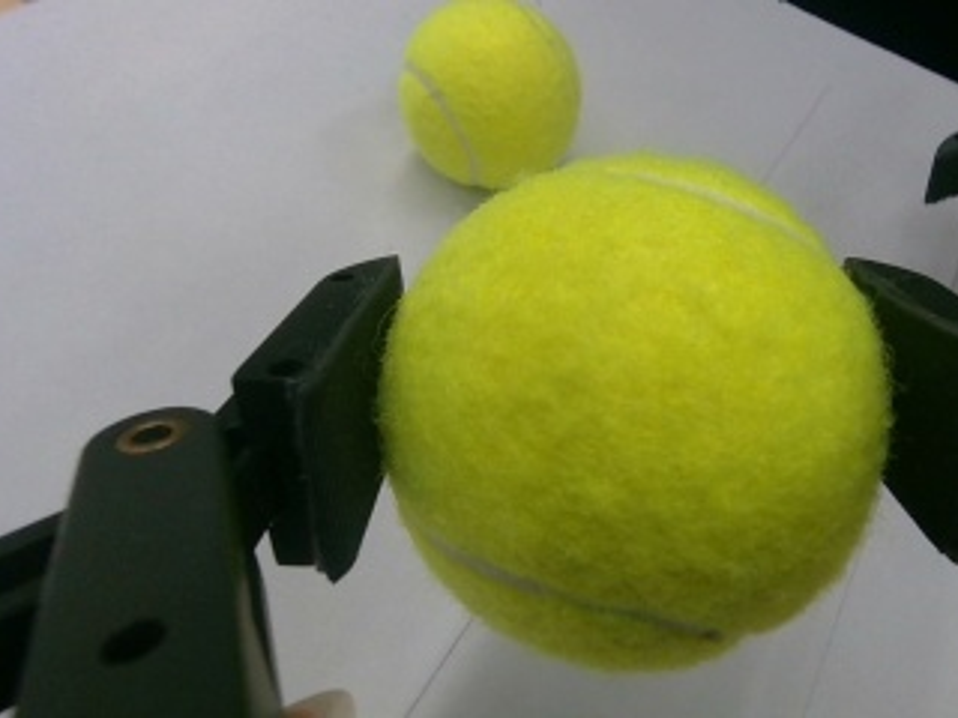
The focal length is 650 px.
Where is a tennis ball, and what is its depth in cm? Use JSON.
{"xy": [636, 393], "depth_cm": 7.3}
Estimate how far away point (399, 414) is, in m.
0.087
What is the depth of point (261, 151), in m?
0.252
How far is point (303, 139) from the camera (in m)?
0.259
